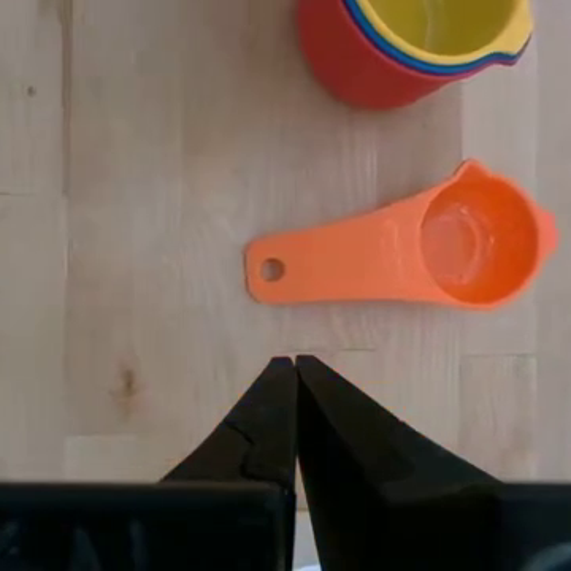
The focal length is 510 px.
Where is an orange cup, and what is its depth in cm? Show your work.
Location: (451, 248)
Edge pixels: (298, 302), (543, 211)
Size in the image = √((543 - 298)² + (302 - 211)²) = 261 px
True size ≈ 11.5 cm
Distance from the camera = focal length · true size / size in the image = 510 · 11.5 / 261 = 22.5 cm
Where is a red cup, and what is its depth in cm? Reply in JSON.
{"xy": [367, 80], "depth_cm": 20.0}
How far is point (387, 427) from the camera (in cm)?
7.1
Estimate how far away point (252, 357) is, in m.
0.227
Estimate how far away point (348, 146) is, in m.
0.239
